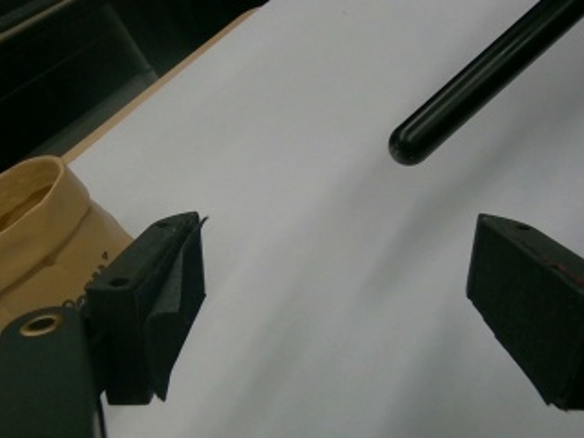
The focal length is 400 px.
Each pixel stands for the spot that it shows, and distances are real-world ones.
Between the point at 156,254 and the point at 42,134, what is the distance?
1740mm

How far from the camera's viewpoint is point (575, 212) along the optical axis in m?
0.157

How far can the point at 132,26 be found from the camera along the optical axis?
1.628m

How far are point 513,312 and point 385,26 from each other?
329 mm

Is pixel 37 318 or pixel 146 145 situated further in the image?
pixel 146 145

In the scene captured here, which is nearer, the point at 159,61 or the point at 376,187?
the point at 376,187

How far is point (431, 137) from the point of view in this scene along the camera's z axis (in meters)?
0.106

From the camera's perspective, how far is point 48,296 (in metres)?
0.168

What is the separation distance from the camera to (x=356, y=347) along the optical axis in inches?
5.94

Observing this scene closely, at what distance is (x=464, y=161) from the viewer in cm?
19.9

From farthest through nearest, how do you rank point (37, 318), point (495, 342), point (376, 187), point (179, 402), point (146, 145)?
point (146, 145)
point (376, 187)
point (179, 402)
point (495, 342)
point (37, 318)

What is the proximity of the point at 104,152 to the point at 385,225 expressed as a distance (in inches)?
11.89

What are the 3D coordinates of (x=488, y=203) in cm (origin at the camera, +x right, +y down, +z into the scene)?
(8.8, -0.7, 17.5)

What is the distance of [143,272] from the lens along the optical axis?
72mm

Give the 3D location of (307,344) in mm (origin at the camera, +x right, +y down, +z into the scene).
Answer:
(6, 50, 160)

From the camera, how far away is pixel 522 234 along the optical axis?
85 mm

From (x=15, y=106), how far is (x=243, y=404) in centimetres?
167.8

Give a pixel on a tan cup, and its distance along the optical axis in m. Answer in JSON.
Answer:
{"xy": [24, 234], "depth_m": 0.158}
